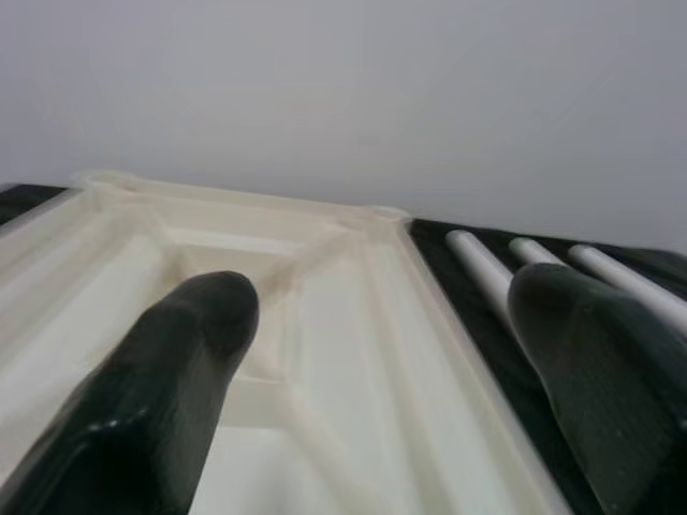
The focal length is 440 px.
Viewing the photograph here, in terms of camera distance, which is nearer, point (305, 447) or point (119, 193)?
point (305, 447)

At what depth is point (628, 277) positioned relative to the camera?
0.525m

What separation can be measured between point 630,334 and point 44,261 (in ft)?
1.256

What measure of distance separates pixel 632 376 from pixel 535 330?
2.9cm

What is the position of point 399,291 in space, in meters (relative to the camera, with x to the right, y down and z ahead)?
(0.047, 0.033, 0.407)

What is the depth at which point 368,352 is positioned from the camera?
31.6cm

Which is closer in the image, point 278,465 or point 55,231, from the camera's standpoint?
point 278,465

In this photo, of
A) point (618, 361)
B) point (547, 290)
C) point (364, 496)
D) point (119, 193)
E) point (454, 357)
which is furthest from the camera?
point (119, 193)

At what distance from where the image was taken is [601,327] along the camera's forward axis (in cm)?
6.9

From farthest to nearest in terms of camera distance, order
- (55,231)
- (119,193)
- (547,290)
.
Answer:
(119,193) → (55,231) → (547,290)

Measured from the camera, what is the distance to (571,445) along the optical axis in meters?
0.078

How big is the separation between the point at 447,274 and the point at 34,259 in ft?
1.264

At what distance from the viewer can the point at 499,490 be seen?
0.692 ft

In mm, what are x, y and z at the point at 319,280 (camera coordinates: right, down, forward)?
(-29, 23, 413)

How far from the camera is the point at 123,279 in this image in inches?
13.27

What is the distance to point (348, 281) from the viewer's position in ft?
1.374

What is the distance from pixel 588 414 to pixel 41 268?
1.192 ft

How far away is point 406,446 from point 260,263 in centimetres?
19.9

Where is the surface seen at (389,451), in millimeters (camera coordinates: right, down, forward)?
(21, 104, 232)

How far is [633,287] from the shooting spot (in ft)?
1.662

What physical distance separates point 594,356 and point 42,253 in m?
0.394

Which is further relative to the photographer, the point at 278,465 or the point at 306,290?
the point at 306,290

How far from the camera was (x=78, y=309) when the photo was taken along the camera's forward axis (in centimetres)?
29.7
